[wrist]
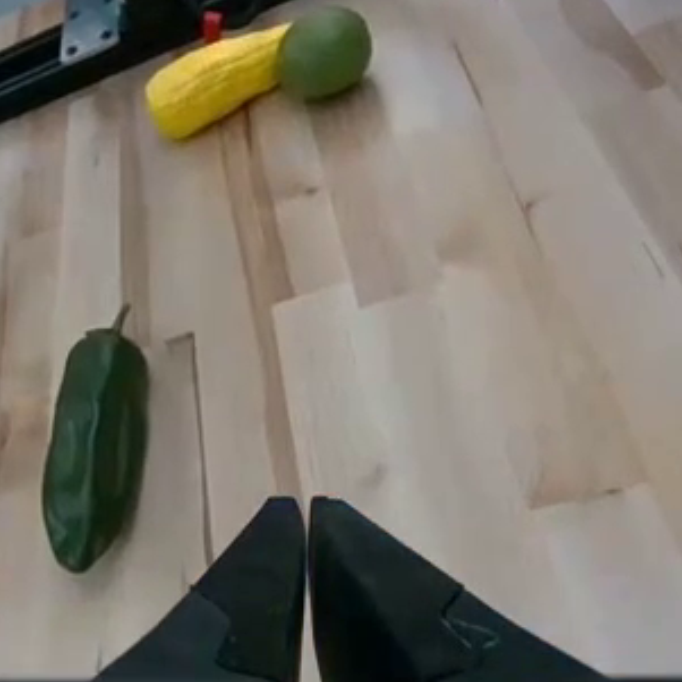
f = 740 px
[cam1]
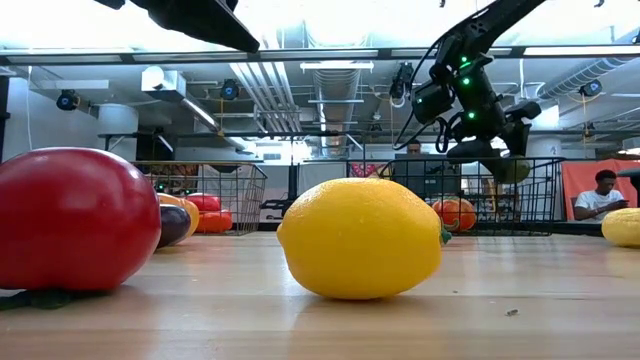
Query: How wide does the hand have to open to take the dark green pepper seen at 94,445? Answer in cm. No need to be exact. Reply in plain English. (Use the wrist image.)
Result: Maybe 5cm.
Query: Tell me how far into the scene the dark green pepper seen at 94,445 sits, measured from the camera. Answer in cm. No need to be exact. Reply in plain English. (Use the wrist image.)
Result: Somewhere near 34cm.
